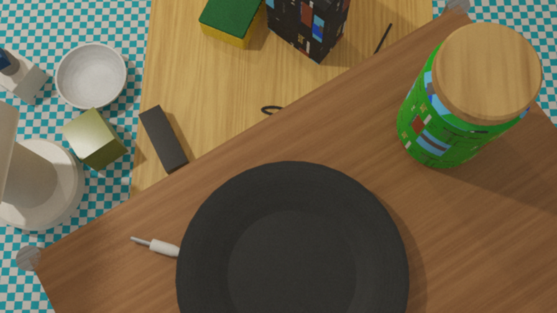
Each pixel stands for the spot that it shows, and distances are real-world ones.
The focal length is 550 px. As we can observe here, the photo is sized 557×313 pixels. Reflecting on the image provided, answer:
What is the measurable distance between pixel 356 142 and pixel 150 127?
40.1 cm

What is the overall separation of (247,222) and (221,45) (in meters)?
0.461

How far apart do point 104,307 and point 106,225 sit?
0.064 metres

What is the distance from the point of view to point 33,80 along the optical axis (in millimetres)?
799

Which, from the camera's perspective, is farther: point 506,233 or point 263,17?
point 263,17

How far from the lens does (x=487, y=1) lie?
0.850 meters

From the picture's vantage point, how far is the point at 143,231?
0.442 meters

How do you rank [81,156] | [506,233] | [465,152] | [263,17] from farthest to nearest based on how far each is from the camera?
[263,17] > [81,156] > [506,233] > [465,152]

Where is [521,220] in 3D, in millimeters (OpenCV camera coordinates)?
(195, 51, 439)

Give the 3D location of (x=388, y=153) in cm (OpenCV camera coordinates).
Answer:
(9.1, -0.2, 45.5)

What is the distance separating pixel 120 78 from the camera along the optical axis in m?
0.817

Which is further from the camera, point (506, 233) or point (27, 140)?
point (27, 140)

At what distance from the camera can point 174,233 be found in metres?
0.441

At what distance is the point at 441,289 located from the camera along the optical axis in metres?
0.426

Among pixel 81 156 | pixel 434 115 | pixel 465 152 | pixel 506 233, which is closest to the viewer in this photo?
pixel 434 115

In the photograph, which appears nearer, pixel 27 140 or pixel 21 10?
pixel 27 140

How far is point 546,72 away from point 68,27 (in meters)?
0.732

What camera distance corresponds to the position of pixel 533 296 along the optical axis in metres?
0.424

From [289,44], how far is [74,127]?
1.098ft

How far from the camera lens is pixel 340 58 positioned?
827 millimetres

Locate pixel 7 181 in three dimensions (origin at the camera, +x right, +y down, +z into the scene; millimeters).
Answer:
(-315, 29, 637)

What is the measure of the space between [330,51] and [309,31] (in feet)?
0.288

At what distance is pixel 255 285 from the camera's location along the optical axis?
1.397 ft
